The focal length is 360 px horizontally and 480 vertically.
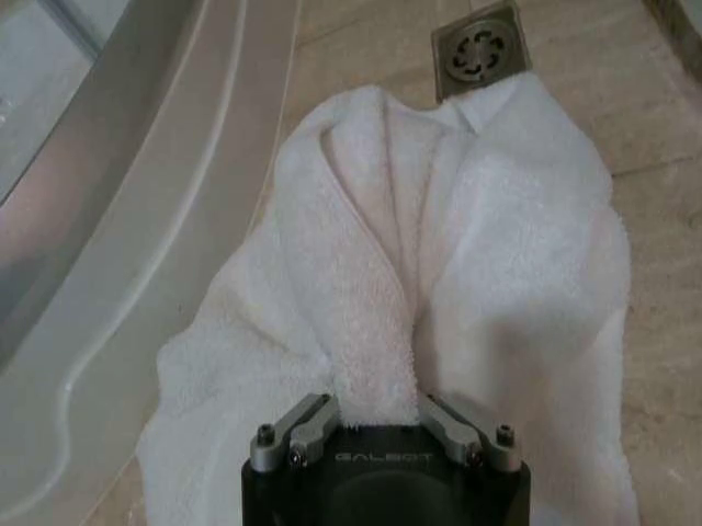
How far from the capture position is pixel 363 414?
0.15 meters

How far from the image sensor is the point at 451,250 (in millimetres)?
198
